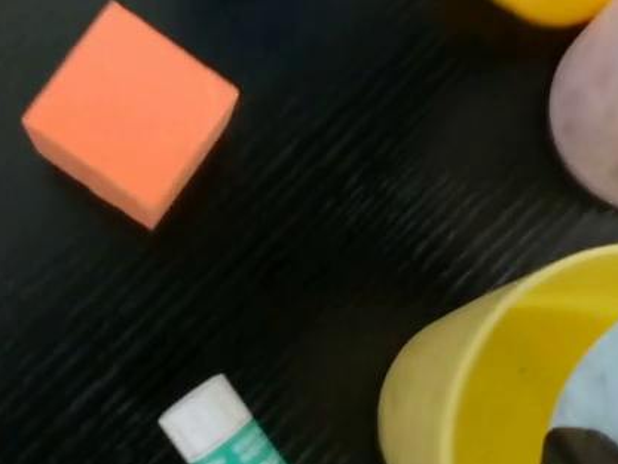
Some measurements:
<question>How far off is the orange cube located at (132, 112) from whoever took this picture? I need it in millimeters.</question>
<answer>228</answer>
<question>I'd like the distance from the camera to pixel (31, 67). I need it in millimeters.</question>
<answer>269</answer>
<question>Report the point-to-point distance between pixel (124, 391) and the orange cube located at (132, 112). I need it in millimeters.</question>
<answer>79</answer>
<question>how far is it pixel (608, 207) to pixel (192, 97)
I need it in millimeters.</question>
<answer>137</answer>
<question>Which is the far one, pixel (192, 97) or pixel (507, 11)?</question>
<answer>pixel (507, 11)</answer>
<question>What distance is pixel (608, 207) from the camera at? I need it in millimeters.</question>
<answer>287</answer>
